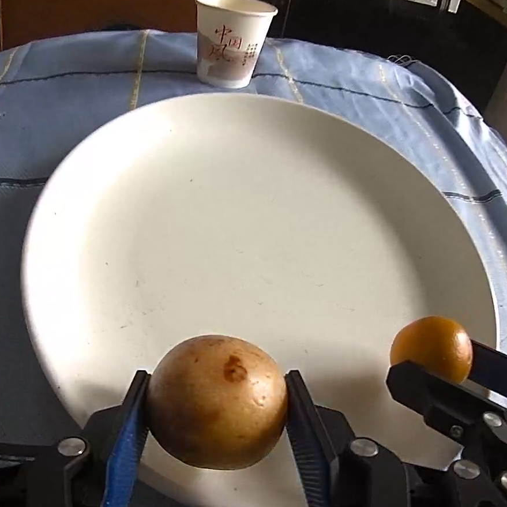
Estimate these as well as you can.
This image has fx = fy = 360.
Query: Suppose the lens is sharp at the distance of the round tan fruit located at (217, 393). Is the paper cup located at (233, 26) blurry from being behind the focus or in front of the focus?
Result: Behind the focus
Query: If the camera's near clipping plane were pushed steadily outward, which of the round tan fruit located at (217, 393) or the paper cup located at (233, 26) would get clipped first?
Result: The round tan fruit
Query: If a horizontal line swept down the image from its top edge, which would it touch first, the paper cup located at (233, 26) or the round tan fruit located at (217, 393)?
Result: The paper cup
